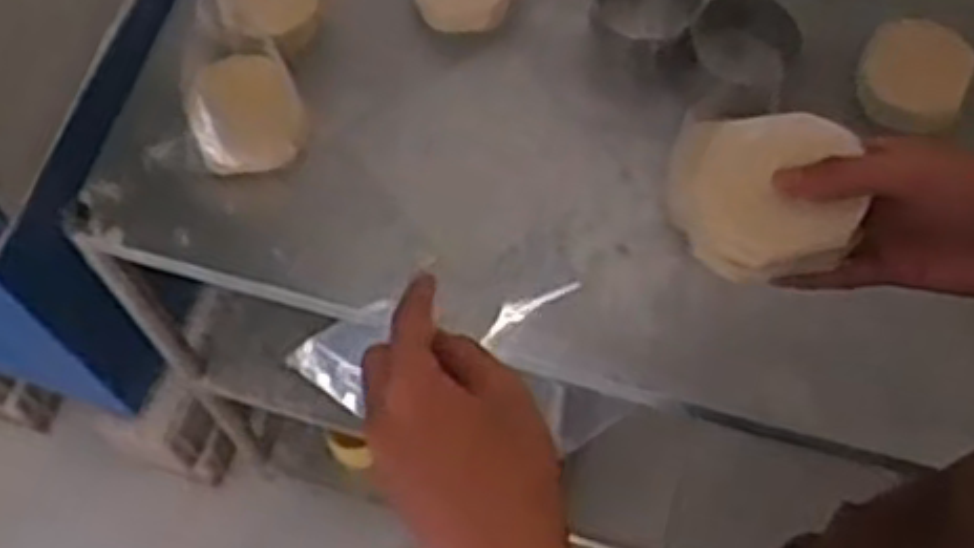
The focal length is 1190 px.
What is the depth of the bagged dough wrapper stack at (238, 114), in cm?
88.1
